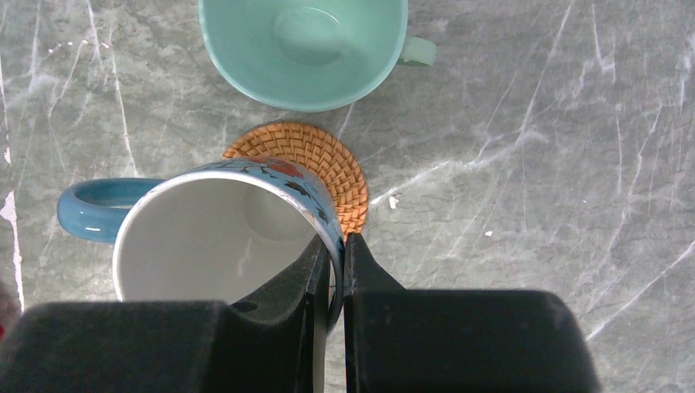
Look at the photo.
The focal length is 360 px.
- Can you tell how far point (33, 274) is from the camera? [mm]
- 250 millimeters
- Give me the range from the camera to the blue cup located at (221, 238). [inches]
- 6.9 inches
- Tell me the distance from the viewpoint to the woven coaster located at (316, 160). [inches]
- 9.4 inches
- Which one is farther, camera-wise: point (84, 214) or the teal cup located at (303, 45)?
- the teal cup located at (303, 45)
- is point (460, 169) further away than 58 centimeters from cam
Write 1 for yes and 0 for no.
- 0
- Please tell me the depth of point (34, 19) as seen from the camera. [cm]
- 21.5 centimeters
